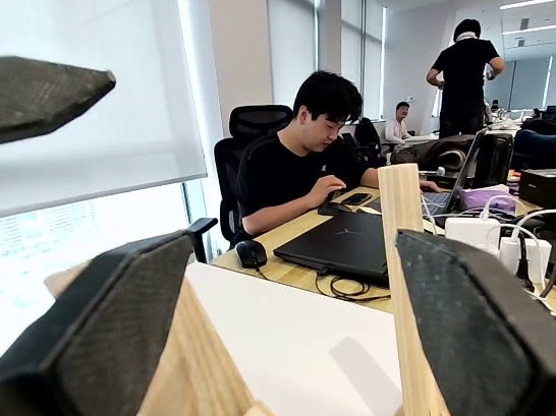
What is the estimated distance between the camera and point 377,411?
288 mm

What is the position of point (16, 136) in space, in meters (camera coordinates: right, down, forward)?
(-0.075, -0.020, 0.093)

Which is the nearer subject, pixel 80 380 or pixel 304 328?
pixel 80 380

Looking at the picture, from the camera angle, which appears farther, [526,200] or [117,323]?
[526,200]

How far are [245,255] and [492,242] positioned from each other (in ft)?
1.445

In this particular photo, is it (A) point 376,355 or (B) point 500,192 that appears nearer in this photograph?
(A) point 376,355

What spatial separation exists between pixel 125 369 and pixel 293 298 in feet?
1.470

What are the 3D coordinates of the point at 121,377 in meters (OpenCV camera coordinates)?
(-0.033, 0.036, 0.066)

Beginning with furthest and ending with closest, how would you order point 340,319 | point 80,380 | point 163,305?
point 340,319 > point 163,305 > point 80,380

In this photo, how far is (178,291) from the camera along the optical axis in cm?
9.3

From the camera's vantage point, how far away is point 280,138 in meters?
1.077

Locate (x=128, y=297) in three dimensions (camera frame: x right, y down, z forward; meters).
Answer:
(-0.032, 0.020, 0.068)

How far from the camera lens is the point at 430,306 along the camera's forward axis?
74mm

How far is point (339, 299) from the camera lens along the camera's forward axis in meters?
0.495

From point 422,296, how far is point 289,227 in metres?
0.798

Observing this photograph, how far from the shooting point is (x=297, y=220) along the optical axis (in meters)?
0.935

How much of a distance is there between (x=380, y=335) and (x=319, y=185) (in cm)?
67.2

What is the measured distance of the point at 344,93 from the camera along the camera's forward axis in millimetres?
938

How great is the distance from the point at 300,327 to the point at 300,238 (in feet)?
1.001

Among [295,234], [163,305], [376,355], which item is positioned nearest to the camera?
[163,305]

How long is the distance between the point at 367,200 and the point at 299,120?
36.5 cm

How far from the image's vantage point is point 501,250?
0.455 meters

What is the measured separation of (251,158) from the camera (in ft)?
3.498
